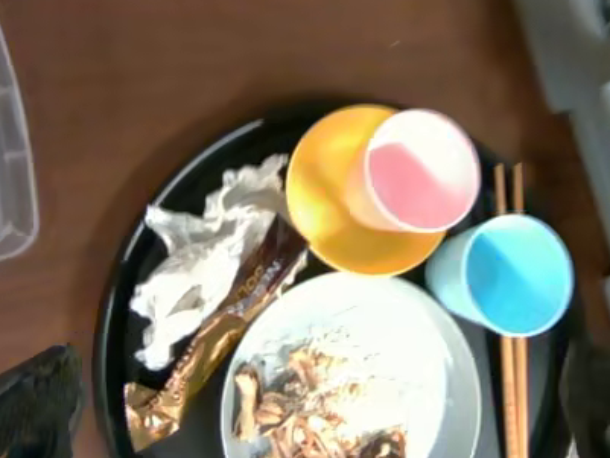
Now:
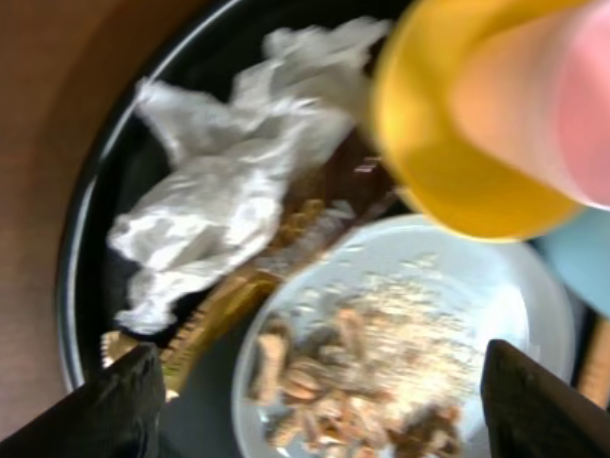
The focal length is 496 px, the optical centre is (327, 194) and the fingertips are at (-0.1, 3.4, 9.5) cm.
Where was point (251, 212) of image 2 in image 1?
[219, 274]
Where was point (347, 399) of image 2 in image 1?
[307, 422]
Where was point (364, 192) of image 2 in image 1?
[285, 254]
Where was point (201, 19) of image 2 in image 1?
[182, 168]
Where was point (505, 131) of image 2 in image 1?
[366, 204]
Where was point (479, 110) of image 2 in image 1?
[355, 198]
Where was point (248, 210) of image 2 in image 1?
[216, 273]
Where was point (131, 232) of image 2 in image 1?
[143, 296]
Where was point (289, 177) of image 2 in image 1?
[242, 255]
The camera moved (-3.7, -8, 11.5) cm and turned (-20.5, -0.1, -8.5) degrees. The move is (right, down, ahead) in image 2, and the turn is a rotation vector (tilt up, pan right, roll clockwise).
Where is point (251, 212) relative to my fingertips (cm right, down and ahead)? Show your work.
In image 1: (219, 274)
Lens distortion: small
Corrected for the turn = (219, 274) rotated by (20.5, 0.1, 8.5) degrees = (221, 78)
Disparity in y = 78 - 212 = -134 px
Pixels from centre = 78 - 194 = -116 px
Depth = (focal length * move down - pixels from centre * move ahead) / disparity = (496 * (-8) - (-116) * 11.5) / (-134) = (-3968 - (-1334)) / (-134) = -2634 / (-134) = 19.7 cm
Right of the camera = (x - centre x) * depth / focal length = (251 - 327) * 19.7 / 496 = -3.0 cm
Down from the camera = (y - centre y) * depth / focal length = (212 - 194) * 19.7 / 496 = 0.7 cm
Offset = (right, down, depth) - fingertips = (-3.0, 0.7, 19.7) - (-0.1, 3.4, 9.5) = (-2.9, -2.7, 10.2) cm
Between the fingers? no
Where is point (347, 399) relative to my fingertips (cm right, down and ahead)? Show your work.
In image 1: (307, 422)
Lens distortion: small
Corrected for the turn = (307, 422) rotated by (20.5, 0.1, 8.5) degrees = (292, 226)
Disparity in y = 226 - 399 = -173 px
Pixels from centre = 226 - 194 = 32 px
Depth = (focal length * move down - pixels from centre * move ahead) / disparity = (496 * (-8) - 32 * 11.5) / (-173) = (-3968 - 368) / (-173) = -4336 / (-173) = 25.1 cm
Right of the camera = (x - centre x) * depth / focal length = (347 - 327) * 25.1 / 496 = 1.0 cm
Down from the camera = (y - centre y) * depth / focal length = (399 - 194) * 25.1 / 496 = 10.4 cm
Offset = (right, down, depth) - fingertips = (1.0, 10.4, 25.1) - (-0.1, 3.4, 9.5) = (1.1, 7.0, 15.6) cm
Between the fingers? no
